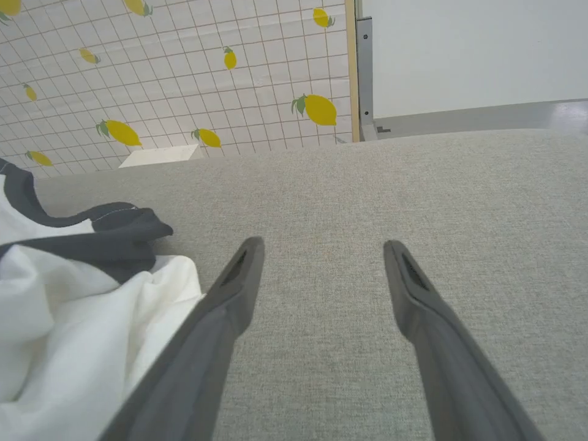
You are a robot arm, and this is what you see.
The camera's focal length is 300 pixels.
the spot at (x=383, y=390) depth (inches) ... 5.8
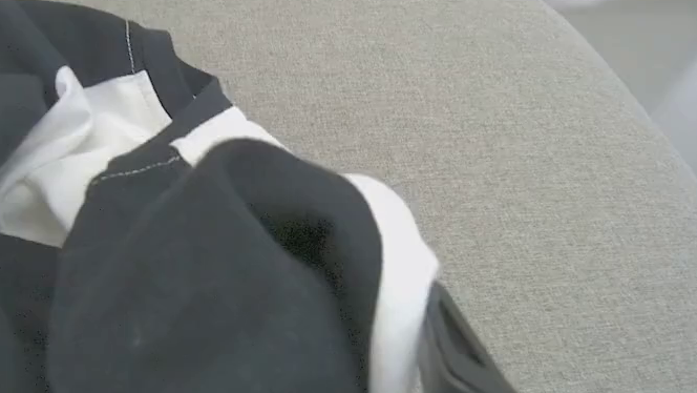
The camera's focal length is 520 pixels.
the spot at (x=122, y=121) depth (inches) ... 7.8
